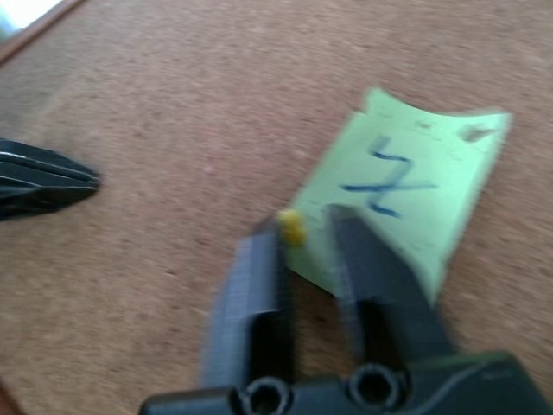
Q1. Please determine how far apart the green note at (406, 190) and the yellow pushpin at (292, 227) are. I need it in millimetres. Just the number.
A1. 40

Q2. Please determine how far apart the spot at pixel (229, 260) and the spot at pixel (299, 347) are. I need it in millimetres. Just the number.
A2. 36

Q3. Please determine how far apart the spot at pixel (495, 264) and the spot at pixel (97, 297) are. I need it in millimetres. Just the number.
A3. 127

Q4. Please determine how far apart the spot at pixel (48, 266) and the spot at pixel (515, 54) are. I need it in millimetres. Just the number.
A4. 199

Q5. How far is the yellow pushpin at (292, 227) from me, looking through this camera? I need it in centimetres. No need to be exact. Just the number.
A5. 11

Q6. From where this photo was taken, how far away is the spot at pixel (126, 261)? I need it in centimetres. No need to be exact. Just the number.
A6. 12

